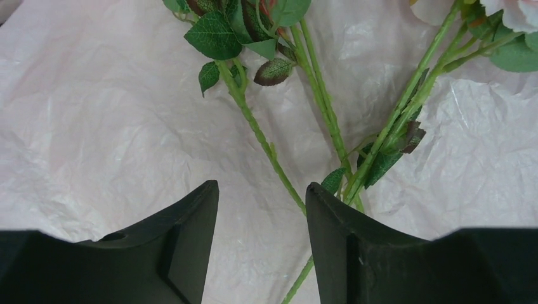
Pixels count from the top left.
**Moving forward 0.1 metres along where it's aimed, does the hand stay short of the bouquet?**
nope

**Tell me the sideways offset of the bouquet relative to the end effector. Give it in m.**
right: 0.108

